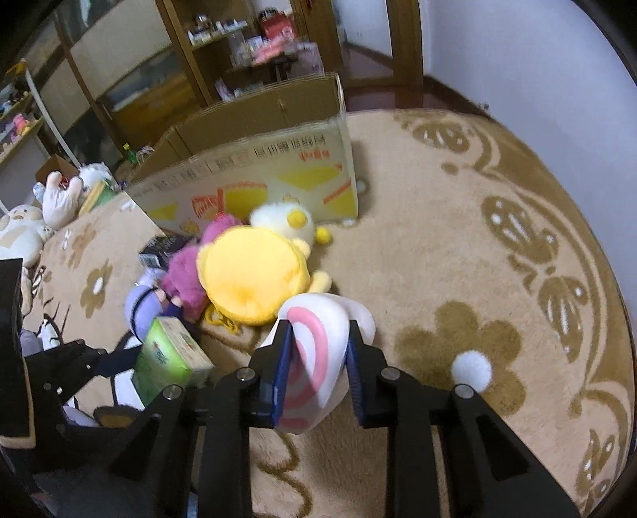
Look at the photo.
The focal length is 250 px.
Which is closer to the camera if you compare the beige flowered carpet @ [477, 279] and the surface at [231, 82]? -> The beige flowered carpet @ [477, 279].
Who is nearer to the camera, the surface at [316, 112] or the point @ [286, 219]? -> The point @ [286, 219].
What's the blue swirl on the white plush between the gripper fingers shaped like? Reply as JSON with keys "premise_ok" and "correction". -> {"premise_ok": false, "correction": "the swirl on the white plush is pink, not blue"}
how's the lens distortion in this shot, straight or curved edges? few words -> Curved, wide-angle fisheye look
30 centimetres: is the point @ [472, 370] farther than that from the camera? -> No.
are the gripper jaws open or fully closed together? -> The jaws are open, with a gap between the two blue-tipped fingers.
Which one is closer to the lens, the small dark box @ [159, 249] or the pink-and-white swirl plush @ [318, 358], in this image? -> The pink-and-white swirl plush.
